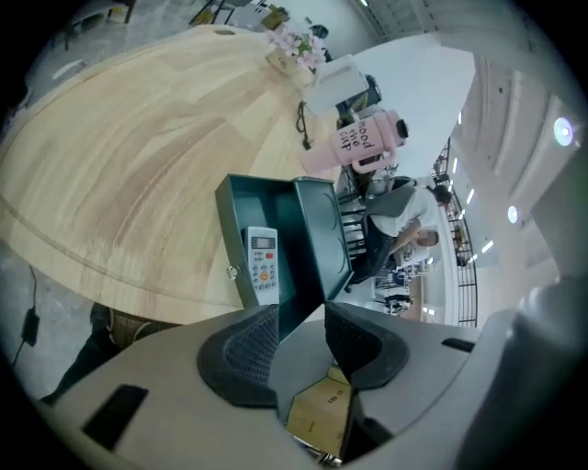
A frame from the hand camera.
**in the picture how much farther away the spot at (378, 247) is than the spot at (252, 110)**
about 732 mm

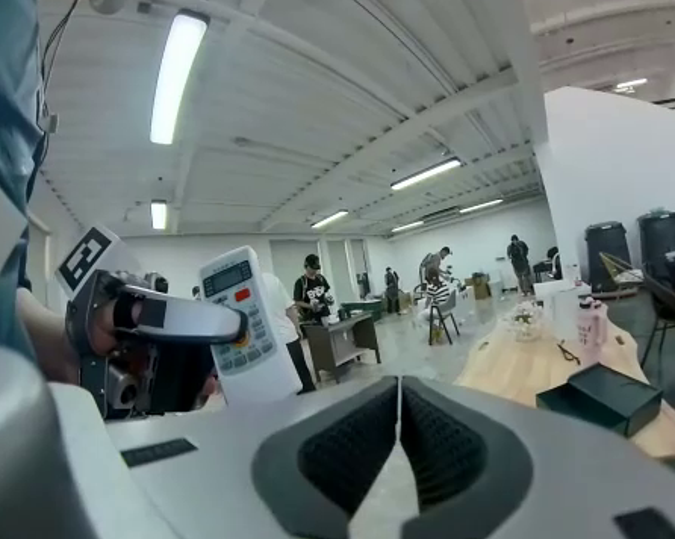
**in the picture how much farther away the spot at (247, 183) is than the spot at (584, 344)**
about 3034 mm

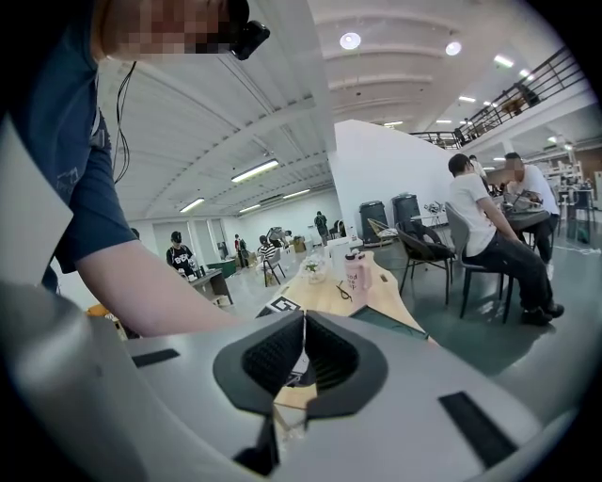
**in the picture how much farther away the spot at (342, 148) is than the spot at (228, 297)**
about 660 mm

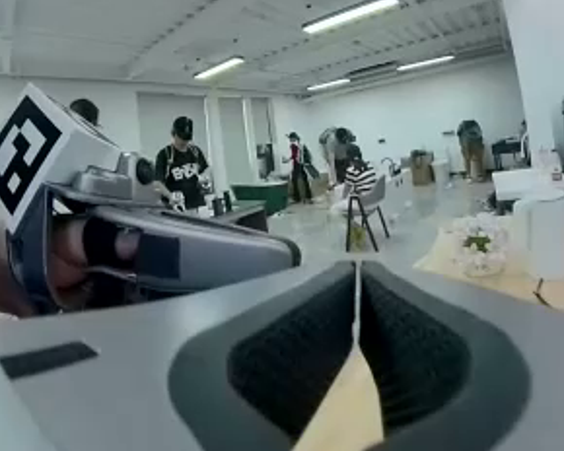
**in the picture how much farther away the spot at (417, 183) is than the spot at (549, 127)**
about 2573 mm

